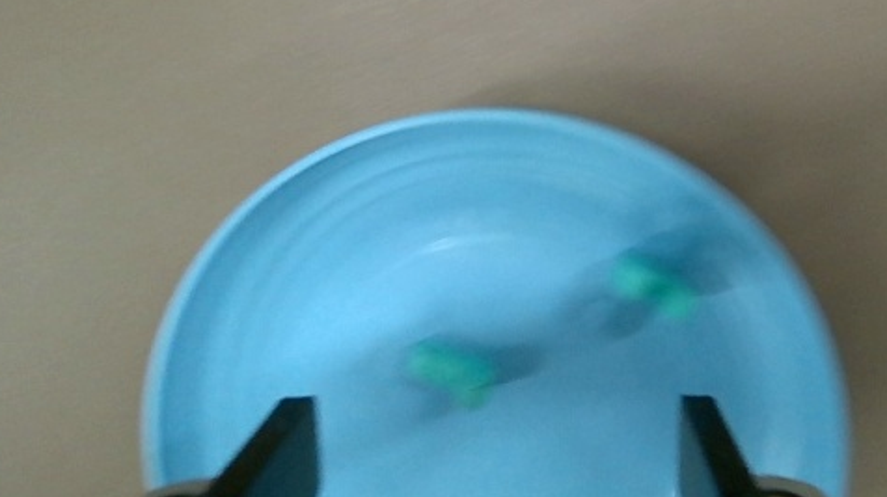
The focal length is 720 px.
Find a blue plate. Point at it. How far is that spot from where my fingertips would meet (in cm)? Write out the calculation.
Where the fingertips would meet: at (499, 420), depth ≈ 16.4 cm
Blue plate: at (466, 233), depth ≈ 21.5 cm
Ahead = object depth - fingertip depth = 21.5 - 16.4 = 5.1 cm
Right of the fingertips ≈ -1.3 cm
Down from the fingertips ≈ -3.7 cm
Straight-line distance = √(ahead² + right² + down²) = √(5.1² + (-1.3)² + (-3.7)²) = 6.4 cm
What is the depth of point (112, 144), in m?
0.222
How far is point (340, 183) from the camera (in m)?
0.207
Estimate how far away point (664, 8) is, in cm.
21.1
